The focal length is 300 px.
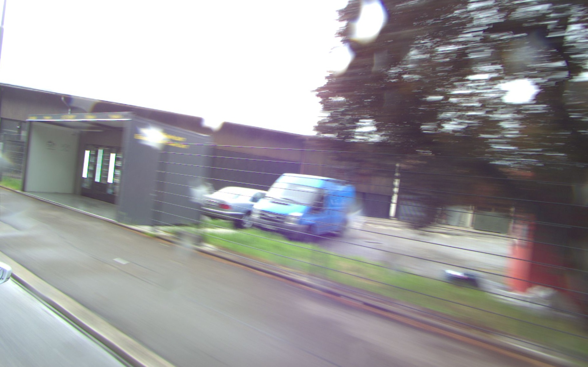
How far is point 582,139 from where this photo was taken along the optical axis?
3896mm

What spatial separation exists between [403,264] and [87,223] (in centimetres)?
831

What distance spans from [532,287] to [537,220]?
1852mm

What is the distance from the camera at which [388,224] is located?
80.0 ft

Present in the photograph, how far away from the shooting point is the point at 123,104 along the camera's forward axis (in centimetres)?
2563

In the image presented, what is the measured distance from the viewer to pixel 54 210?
314 inches

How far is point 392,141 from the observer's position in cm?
478

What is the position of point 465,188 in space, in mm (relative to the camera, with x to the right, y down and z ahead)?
(2089, -34, 3700)

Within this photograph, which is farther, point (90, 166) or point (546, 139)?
point (90, 166)

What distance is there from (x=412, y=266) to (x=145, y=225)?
7.37 metres

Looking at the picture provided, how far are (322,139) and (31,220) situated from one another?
6.53 meters

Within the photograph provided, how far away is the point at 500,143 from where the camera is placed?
16.7 ft

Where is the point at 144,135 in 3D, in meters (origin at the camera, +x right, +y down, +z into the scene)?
(-3.66, -1.30, 7.32)

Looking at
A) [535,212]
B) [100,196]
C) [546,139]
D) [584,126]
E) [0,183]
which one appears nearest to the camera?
[584,126]

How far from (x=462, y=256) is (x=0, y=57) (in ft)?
65.8

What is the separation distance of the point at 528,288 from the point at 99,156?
42.1 ft

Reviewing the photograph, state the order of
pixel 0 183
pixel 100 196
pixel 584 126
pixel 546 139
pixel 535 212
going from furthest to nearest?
1. pixel 0 183
2. pixel 100 196
3. pixel 535 212
4. pixel 546 139
5. pixel 584 126

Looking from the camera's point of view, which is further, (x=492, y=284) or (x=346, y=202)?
(x=346, y=202)

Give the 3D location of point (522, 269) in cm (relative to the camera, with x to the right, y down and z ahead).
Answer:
(478, 159, 637)

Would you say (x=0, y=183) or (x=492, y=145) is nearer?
(x=492, y=145)

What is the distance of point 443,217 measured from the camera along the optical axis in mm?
4175

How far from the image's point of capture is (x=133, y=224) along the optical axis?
7320 millimetres

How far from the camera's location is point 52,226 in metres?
6.29
